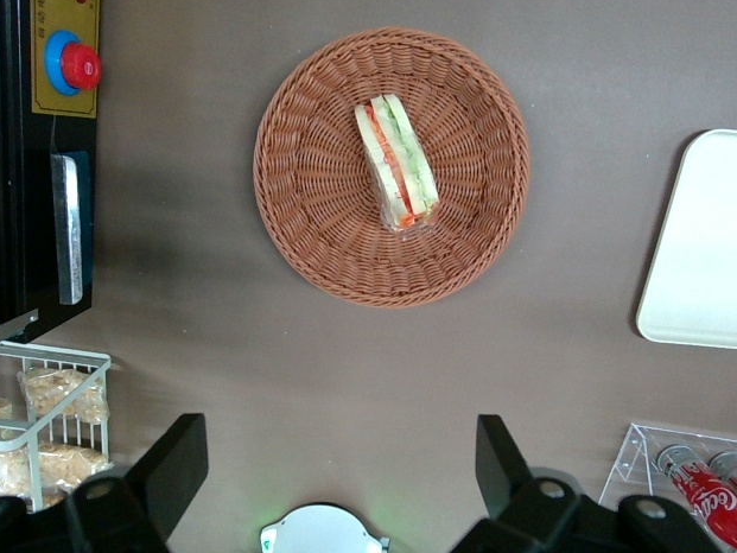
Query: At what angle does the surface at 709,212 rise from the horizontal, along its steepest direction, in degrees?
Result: 1
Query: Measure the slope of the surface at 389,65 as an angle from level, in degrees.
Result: 49
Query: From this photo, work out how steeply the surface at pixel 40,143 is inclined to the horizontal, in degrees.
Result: 90
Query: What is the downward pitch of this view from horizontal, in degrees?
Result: 71
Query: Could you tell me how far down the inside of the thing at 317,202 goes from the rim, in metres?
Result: 0.05
